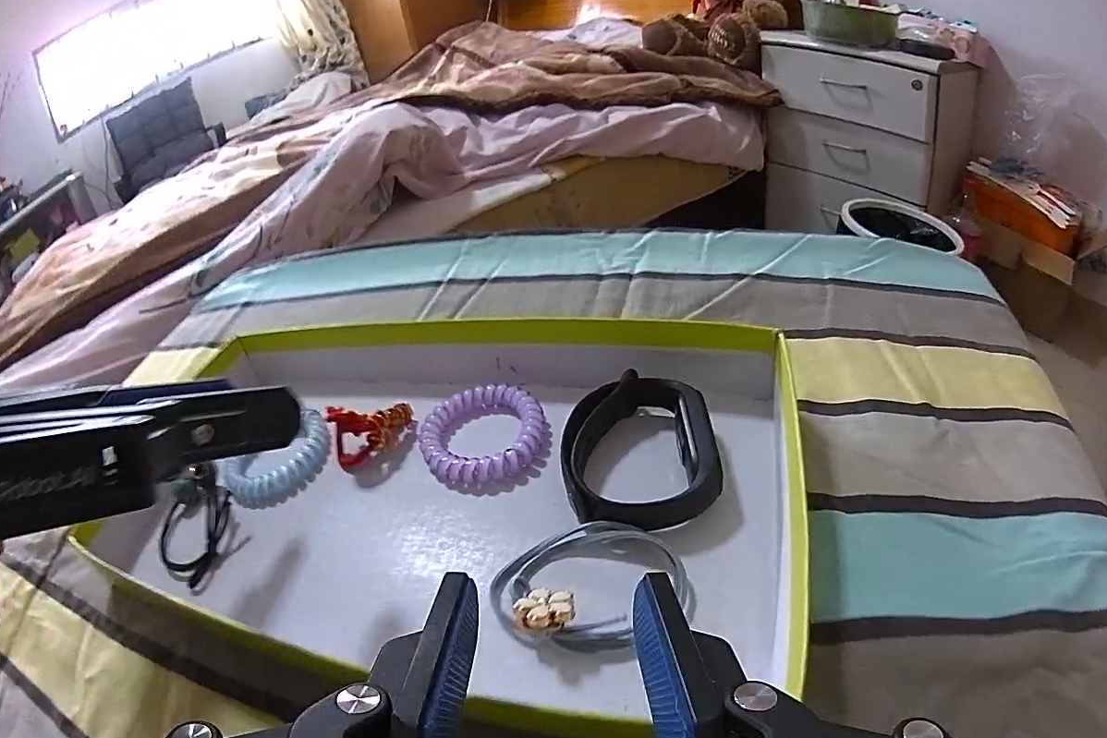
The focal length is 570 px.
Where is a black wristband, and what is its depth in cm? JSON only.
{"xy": [614, 401], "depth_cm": 21.4}
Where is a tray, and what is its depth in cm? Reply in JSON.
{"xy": [332, 572], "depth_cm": 19.4}
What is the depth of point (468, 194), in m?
0.818
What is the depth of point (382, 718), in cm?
7.5
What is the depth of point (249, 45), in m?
1.985
